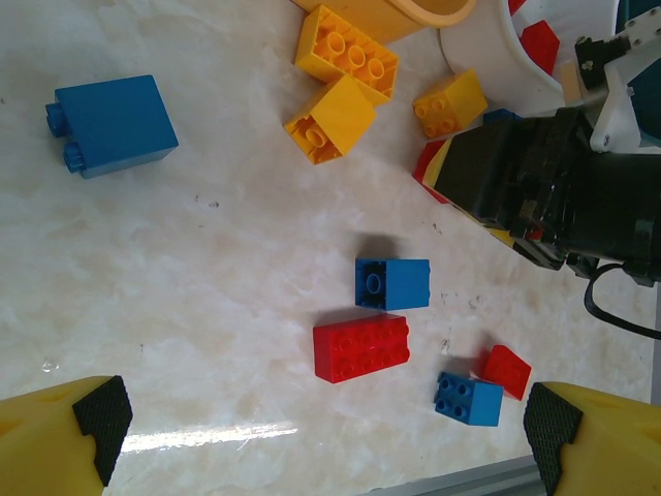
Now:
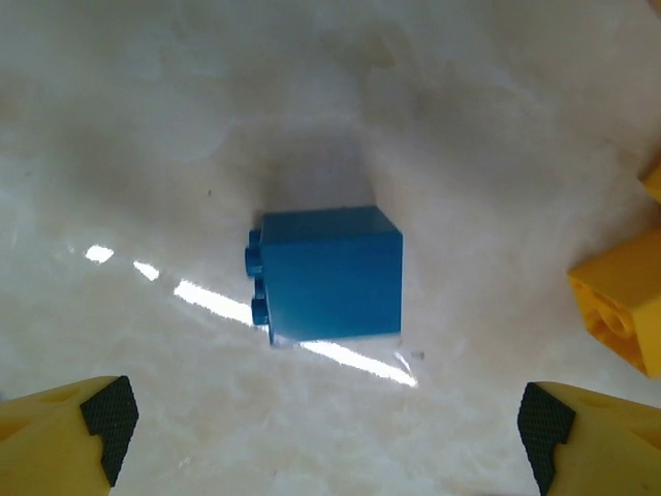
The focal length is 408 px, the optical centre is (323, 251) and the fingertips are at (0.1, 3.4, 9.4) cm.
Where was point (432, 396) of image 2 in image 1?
[239, 238]
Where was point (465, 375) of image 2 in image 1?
[254, 214]
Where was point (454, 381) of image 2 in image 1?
[250, 221]
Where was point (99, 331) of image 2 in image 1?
out of view
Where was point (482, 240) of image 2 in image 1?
[221, 112]
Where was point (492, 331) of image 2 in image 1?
[256, 176]
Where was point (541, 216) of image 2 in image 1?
[249, 92]
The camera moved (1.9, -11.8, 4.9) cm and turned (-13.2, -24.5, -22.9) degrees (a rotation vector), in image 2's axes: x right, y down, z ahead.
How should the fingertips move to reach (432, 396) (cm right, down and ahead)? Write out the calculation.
In image 1: (239, 238)
Lens distortion: small
Corrected for the turn = (239, 238) rotated by (13.2, 24.5, 22.9) degrees = (445, 144)
Disparity in y = 144 - 396 = -252 px
Pixels from centre = 144 - 251 = -107 px
Depth = (focal length · move down - pixels from centre · move ahead) / disparity = (408 · (-11.8) - (-107) · 4.9) / (-252) = (-4814.4 - (-524.3)) / (-252) = -4290.1 / (-252) = 17.0 cm
Right of the camera = (x - centre x) · depth / focal length = (432 - 323) · 17.0 / 408 = 4.5 cm
Down from the camera = (y - centre y) · depth / focal length = (396 - 251) · 17.0 / 408 = 6.0 cm
Offset = (right, down, depth) - fingertips = (4.5, 6.0, 17.0) - (0.1, 3.4, 9.4) = (4.4, 2.6, 7.6) cm
Is that point where the fingertips would close? no
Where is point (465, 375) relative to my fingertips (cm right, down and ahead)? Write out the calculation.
In image 1: (254, 214)
Lens distortion: small
Corrected for the turn = (254, 214) rotated by (13.2, 24.5, 22.9) degrees = (471, 124)
Disparity in y = 124 - 375 = -251 px
Pixels from centre = 124 - 251 = -127 px
Depth = (focal length · move down - pixels from centre · move ahead) / disparity = (408 · (-11.8) - (-127) · 4.9) / (-251) = (-4814.4 - (-622.3)) / (-251) = -4192.1 / (-251) = 16.7 cm
Right of the camera = (x - centre x) · depth / focal length = (465 - 323) · 16.7 / 408 = 5.8 cm
Down from the camera = (y - centre y) · depth / focal length = (375 - 251) · 16.7 / 408 = 5.1 cm
Offset = (right, down, depth) - fingertips = (5.8, 5.1, 16.7) - (0.1, 3.4, 9.4) = (5.7, 1.7, 7.3) cm
Is that point where the fingertips would close? no
